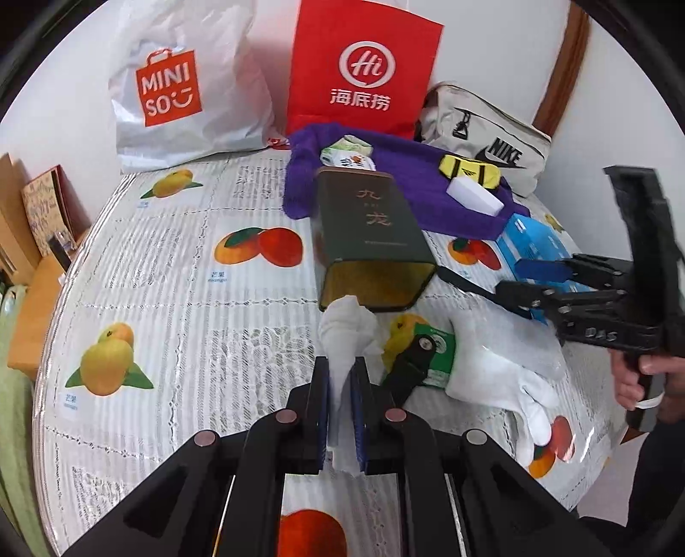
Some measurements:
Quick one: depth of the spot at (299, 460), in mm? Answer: Roughly 63 millimetres.
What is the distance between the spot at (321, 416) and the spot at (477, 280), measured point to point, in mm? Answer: Roughly 249 millimetres.
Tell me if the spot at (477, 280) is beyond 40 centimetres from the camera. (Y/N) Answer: N.
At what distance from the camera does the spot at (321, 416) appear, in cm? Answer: Roughly 7.9 centimetres.
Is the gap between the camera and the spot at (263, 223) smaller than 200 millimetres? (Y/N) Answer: N.
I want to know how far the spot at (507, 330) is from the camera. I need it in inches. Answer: Roughly 8.2 inches.
